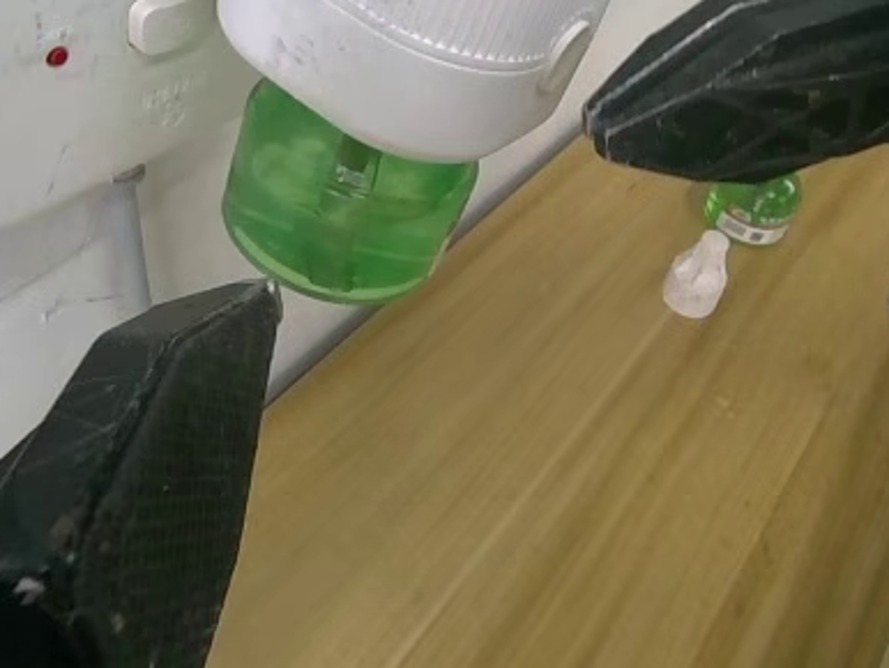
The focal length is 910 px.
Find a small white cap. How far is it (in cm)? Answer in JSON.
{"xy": [696, 272], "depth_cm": 41.4}
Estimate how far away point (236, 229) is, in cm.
16.0
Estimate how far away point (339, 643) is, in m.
0.30
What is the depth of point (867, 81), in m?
0.13
